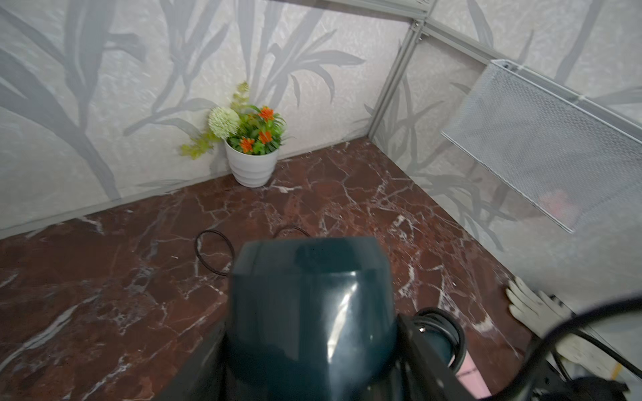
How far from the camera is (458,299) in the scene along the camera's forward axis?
1.744ft

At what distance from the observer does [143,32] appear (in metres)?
0.34

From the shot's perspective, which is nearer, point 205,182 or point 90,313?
point 90,313

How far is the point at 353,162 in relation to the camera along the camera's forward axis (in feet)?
2.49

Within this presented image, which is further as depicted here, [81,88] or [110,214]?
[110,214]

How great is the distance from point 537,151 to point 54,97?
92.6cm

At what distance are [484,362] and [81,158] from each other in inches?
33.41

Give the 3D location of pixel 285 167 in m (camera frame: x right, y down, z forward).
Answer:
(-0.100, -0.086, 0.654)

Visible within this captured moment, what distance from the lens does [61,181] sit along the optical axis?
1.326 ft

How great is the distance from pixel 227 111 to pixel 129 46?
0.549 feet

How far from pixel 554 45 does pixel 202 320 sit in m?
0.88

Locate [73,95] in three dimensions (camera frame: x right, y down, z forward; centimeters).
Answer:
(-37.7, -14.9, 34.3)

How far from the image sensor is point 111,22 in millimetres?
318

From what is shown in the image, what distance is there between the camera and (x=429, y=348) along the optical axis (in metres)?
0.07

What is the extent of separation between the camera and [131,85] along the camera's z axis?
1.239 ft

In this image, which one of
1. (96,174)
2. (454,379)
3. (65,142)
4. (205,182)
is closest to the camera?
(454,379)

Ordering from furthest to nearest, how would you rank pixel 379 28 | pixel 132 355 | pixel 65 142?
1. pixel 379 28
2. pixel 65 142
3. pixel 132 355

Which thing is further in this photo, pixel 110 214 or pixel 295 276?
pixel 110 214

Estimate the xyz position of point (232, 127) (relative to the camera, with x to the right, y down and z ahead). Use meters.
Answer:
(-0.185, -0.143, 0.477)

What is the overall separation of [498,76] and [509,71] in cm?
1.9

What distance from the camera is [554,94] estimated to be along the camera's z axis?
49.5cm

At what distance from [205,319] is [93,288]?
0.18 metres

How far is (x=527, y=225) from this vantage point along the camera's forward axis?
2.029 ft
